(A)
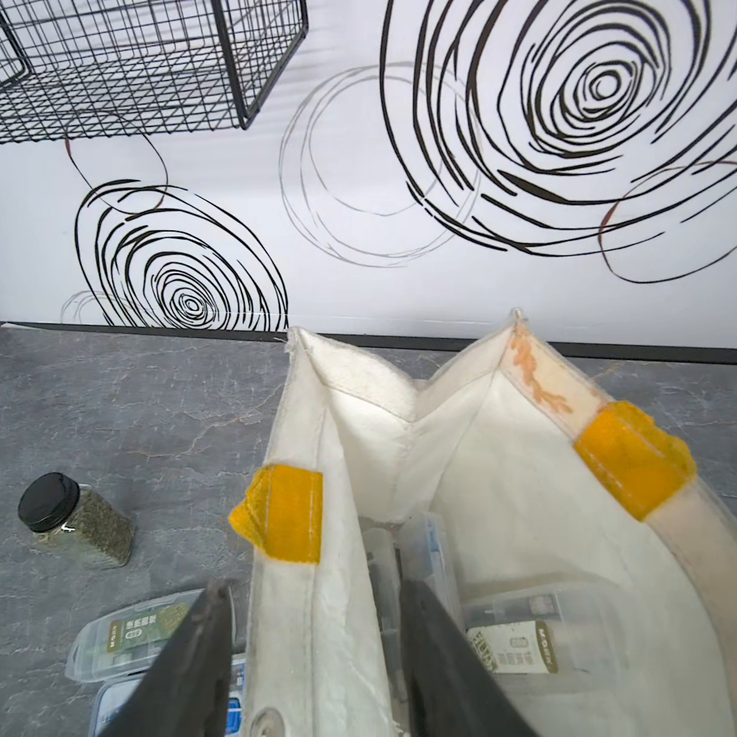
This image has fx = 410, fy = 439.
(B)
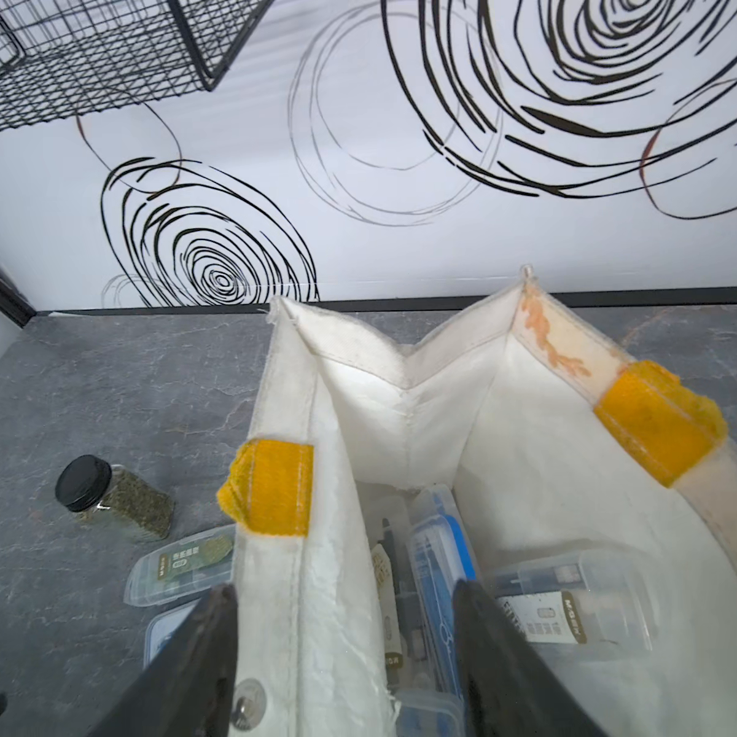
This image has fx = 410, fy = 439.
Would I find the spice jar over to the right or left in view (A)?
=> Left
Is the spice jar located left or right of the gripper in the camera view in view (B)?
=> Left
